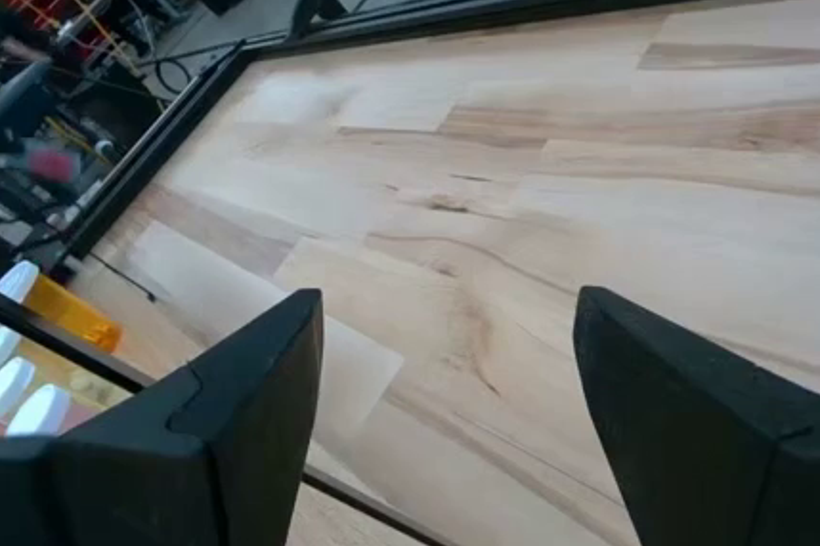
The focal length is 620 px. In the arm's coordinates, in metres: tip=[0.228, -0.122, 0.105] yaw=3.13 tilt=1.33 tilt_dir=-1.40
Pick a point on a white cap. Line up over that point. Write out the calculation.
White cap: pixel (10, 380)
Going straight down, the gripper lands: below the image
Gap right in the image ≈ -0.217 m
Gap up in the image ≈ 0.085 m
Image right, in the arm's axes = (cos(yaw), sin(yaw)) = (cos(3.13), sin(3.13)) = (-1.000, 0.012)
Image up, in the arm's axes = (-sin(yaw), cos(yaw)) = (-0.012, -1.000)
Move = gap right × image right + gap up × image up = -0.217 × (-1.000, 0.012) + 0.085 × (-0.012, -1.000) = (0.216, -0.088) m
Target = tip + move = (0.228, -0.122) + (0.216, -0.088) = (0.444, -0.210) m
Distance to move = √(0.216² + (-0.088)²) = 0.233 m
Lined up before moving (within 0.02 m)? 0.233 ≥ 0.02, so no
